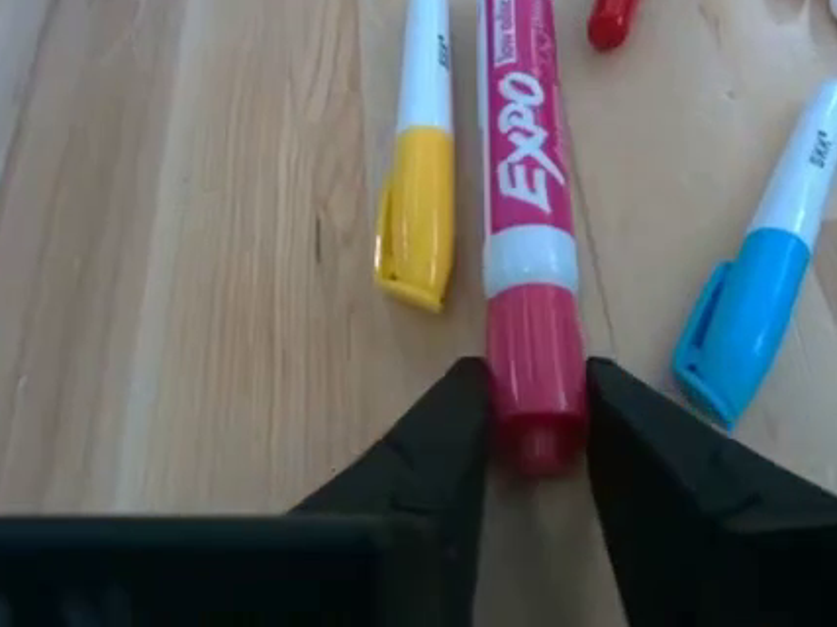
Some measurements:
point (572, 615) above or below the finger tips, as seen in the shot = below
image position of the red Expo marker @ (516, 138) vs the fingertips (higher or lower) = higher
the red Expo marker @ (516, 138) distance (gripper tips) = 2 in
